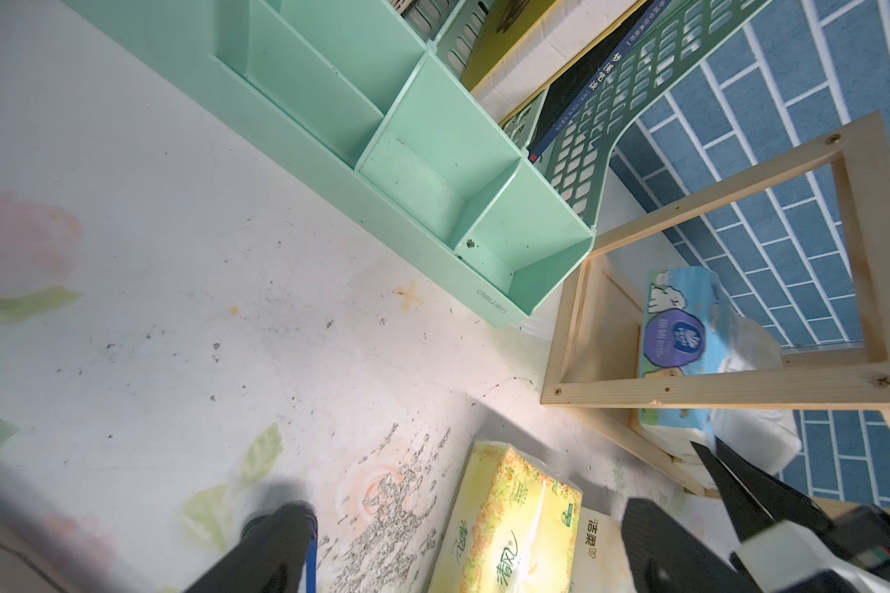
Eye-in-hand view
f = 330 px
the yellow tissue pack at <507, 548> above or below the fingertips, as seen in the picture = below
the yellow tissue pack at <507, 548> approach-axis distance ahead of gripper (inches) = 3
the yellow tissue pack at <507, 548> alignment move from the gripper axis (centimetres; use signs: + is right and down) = 3, 14
